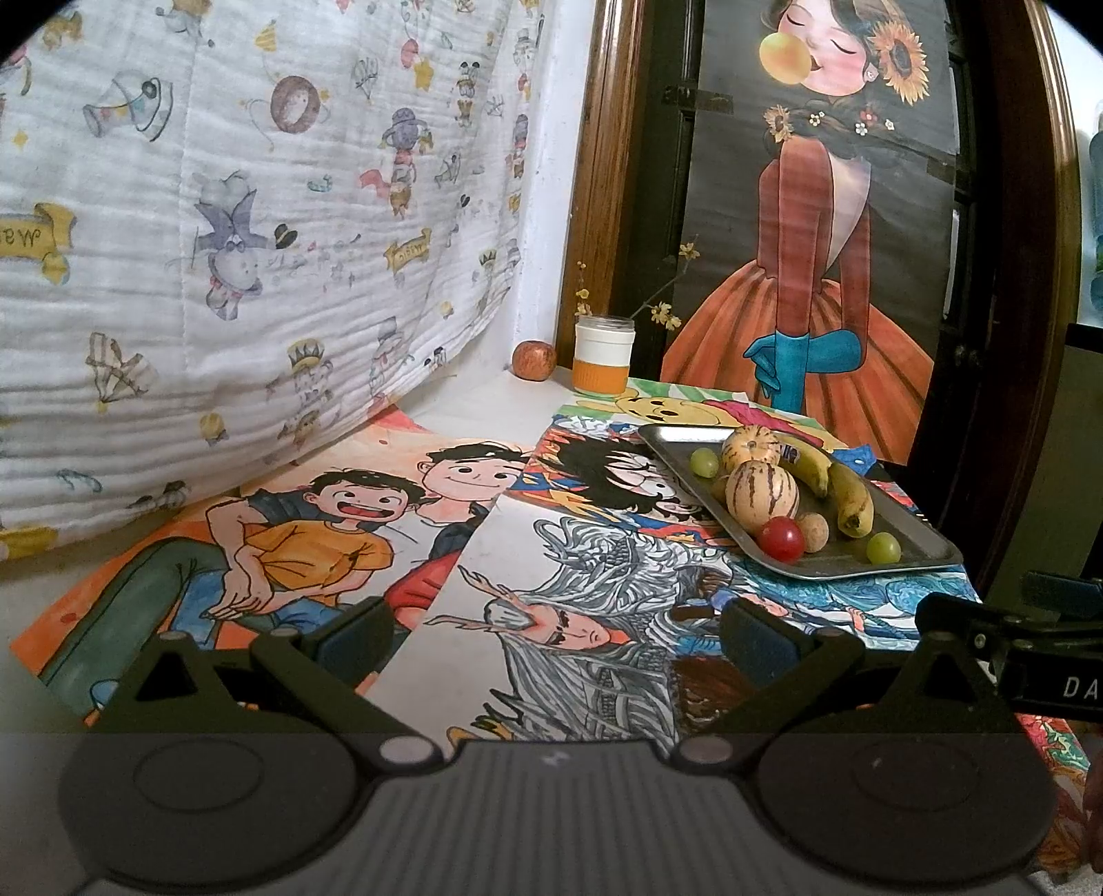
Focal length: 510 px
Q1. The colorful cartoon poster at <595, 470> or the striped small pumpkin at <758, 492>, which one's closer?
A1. striped small pumpkin

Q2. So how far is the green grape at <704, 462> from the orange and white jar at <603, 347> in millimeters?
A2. 294

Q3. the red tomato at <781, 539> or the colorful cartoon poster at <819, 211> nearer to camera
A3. red tomato

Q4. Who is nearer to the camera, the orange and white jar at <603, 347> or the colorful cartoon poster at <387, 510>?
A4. colorful cartoon poster

